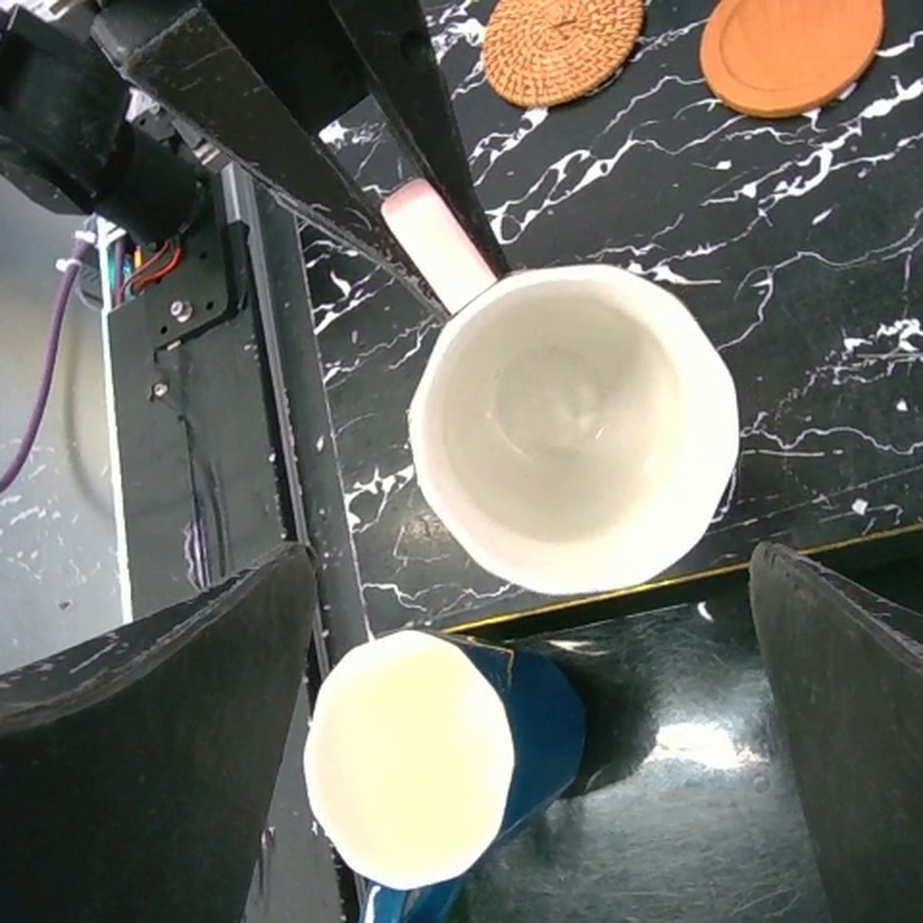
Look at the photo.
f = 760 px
To reach the cup, which way would the bare orange-brown coaster at 777,58 need to slide across the image, right or left?
Answer: left
With respect to the camera, is the bare orange-brown coaster at 777,58 moved farther or closer when it's brought to the cup?
Answer: closer
which way does the cup move in the image to get to the bare orange-brown coaster at 777,58, up or down?
Answer: up
